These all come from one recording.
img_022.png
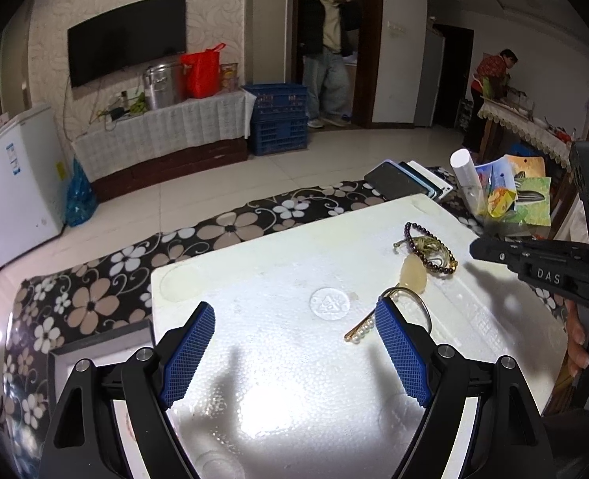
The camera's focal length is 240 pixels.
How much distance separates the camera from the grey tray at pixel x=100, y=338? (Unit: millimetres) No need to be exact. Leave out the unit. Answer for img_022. 187
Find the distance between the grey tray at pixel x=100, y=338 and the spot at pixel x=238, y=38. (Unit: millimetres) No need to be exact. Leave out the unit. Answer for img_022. 1971
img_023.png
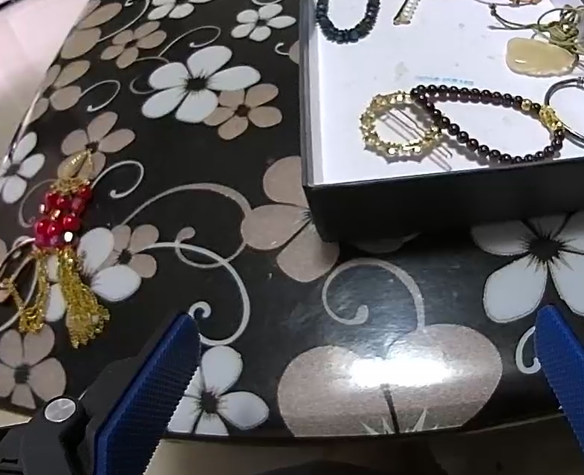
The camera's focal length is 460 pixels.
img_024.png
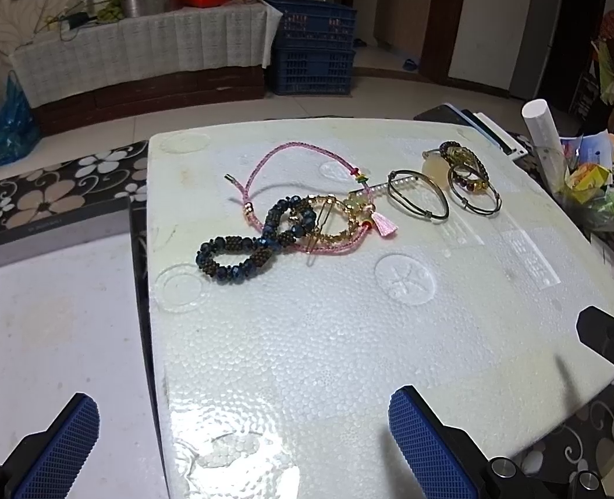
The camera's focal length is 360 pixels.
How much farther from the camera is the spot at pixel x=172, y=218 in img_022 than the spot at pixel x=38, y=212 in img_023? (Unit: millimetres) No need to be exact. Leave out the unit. 886
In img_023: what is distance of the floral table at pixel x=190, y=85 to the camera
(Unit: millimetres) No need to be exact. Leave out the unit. 261
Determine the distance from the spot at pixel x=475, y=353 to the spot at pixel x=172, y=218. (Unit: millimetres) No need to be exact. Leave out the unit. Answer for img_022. 1262
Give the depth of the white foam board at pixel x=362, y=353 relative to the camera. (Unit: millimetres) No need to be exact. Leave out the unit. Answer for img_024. 149
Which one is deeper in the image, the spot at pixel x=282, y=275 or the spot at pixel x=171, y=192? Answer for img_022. spot at pixel x=171, y=192
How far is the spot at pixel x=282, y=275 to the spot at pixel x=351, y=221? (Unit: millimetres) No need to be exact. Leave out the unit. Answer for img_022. 98
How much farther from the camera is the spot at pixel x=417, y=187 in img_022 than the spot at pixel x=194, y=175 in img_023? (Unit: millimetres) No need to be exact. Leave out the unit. 207
